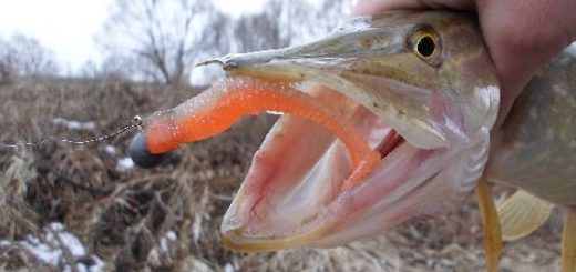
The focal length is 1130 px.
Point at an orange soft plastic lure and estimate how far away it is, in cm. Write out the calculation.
Location: (250, 102)
Edge pixels: (151, 116), (379, 155)
Apparent span = sqrt((379 - 151)^2 + (155 - 116)^2) = 231 px
Real span ≈ 8.0 cm
Distance = focal length * real span / apparent span = 1130 * 8.0 / 231 = 39.1 cm
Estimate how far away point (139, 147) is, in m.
0.401
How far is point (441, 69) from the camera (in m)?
0.426
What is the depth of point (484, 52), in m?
0.440
